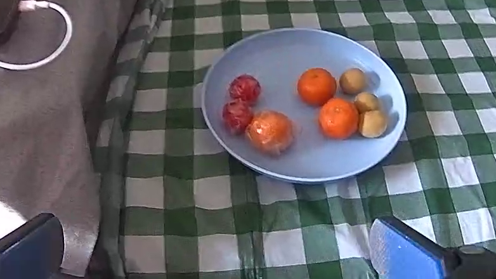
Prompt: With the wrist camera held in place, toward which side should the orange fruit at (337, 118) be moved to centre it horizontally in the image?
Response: left

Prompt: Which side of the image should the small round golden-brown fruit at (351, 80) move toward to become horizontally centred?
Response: left

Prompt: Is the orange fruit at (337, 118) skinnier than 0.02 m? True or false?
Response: false

